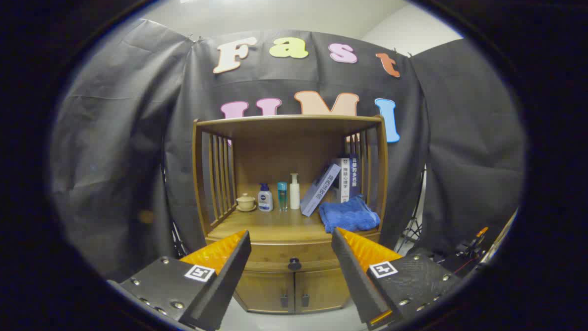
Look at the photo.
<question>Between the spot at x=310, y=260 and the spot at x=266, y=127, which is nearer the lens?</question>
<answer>spot at x=310, y=260</answer>
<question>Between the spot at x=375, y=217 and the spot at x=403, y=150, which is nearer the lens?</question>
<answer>spot at x=375, y=217</answer>
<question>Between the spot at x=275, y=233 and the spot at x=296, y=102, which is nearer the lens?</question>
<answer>spot at x=275, y=233</answer>
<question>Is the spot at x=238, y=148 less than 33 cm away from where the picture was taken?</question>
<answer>no</answer>
